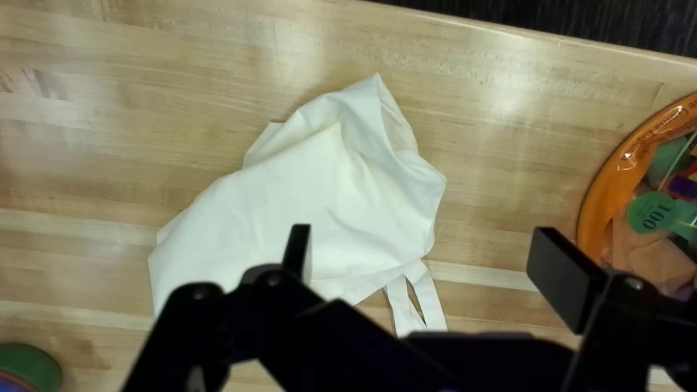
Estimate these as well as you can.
From where the picture was taken, the bag at [327, 201] is about 351 millimetres away.
In this photo, of the spot at pixel [71, 340] and the spot at pixel [568, 28], the more distant one is the spot at pixel [568, 28].
The camera is separated from the spot at pixel [580, 190] by 442 millimetres.
The spot at pixel [172, 207] is at a depth of 437 millimetres.
The spot at pixel [464, 105] lies at roughly 401 millimetres from the camera.
By my estimate, the spot at pixel [328, 232] is 363 millimetres from the camera.
The spot at pixel [497, 81] is at a depth of 392 millimetres.
